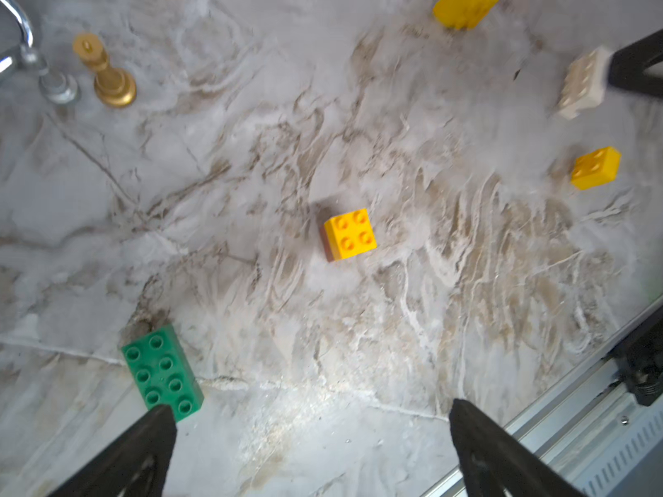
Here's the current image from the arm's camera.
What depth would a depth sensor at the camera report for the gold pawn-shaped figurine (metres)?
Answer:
0.201 m
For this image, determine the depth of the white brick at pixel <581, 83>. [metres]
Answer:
0.319 m
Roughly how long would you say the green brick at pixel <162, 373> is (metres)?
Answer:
0.063 m
